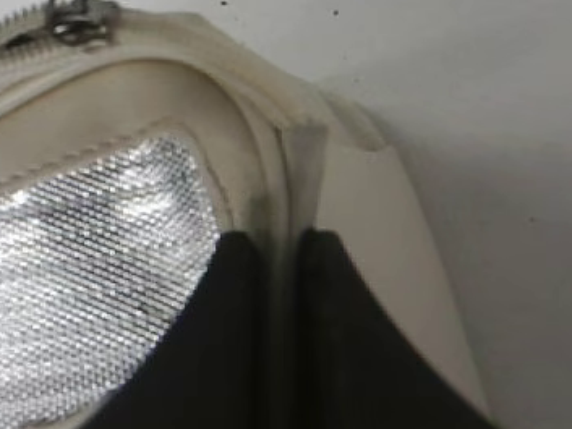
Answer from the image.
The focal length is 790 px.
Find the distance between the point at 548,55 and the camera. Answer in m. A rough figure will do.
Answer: 0.19
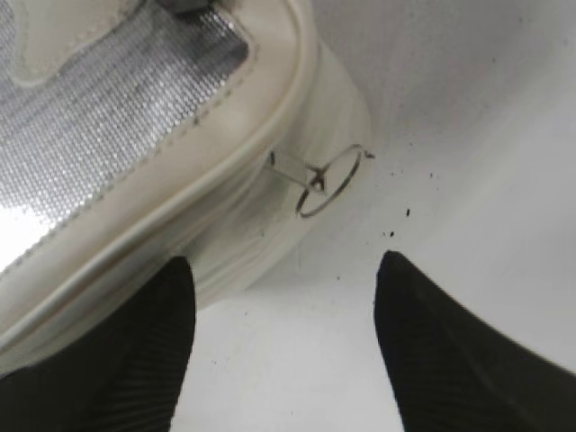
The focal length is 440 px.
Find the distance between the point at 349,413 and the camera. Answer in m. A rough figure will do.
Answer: 0.19
